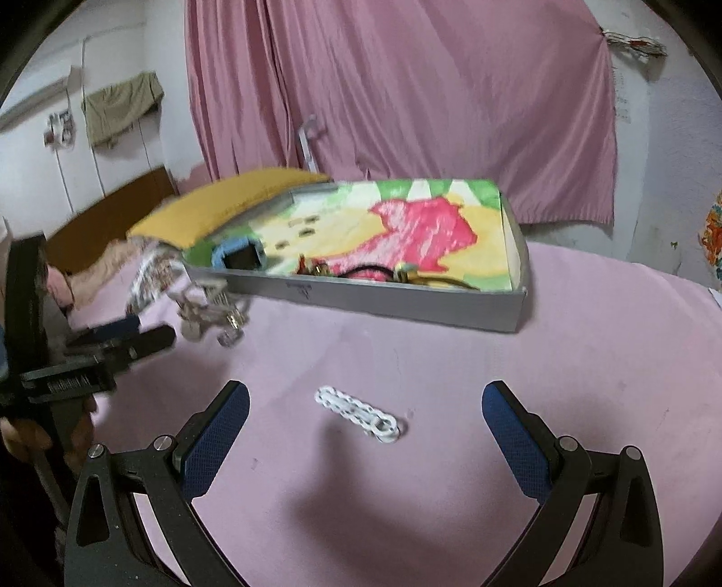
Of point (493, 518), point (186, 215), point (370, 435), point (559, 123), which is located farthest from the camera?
point (559, 123)

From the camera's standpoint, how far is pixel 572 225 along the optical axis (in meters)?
1.041

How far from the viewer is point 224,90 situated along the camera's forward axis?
3.975ft

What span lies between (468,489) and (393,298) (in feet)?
0.426

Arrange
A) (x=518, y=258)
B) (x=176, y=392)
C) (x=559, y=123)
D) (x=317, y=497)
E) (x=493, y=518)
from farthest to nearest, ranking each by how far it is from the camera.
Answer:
1. (x=559, y=123)
2. (x=518, y=258)
3. (x=176, y=392)
4. (x=317, y=497)
5. (x=493, y=518)

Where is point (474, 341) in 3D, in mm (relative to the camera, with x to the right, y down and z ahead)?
(77, 25, 181)

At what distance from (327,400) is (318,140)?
1522 mm

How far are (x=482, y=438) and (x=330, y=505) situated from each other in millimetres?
87

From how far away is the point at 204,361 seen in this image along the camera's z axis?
0.199 m

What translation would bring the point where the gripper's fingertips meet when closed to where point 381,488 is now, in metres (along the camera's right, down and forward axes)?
(0.008, 0.055, -0.013)

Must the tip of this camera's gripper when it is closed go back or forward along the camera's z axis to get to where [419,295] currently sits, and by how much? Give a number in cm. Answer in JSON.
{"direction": "forward", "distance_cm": 5.0}

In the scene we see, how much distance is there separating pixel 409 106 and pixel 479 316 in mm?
1248

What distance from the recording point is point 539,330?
0.177 meters

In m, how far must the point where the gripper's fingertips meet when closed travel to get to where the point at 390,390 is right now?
0.039

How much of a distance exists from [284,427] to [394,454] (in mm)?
67

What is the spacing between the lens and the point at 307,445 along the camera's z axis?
0.139m

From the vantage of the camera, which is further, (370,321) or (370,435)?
(370,321)

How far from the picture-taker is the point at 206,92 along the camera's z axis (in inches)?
48.42

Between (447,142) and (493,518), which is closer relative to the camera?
(493,518)

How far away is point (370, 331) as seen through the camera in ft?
0.663

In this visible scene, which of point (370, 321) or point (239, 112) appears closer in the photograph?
point (370, 321)

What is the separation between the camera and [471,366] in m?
0.165

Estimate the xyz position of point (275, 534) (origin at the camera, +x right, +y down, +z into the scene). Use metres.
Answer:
(-0.044, 0.115, 0.098)

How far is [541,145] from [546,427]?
4.256 ft

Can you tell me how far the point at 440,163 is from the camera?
1.154 m

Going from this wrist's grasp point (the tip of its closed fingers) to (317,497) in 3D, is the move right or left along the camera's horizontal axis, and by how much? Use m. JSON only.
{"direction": "left", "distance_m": 0.024}

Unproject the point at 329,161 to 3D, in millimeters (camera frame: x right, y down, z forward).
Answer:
(-187, -784, 1377)
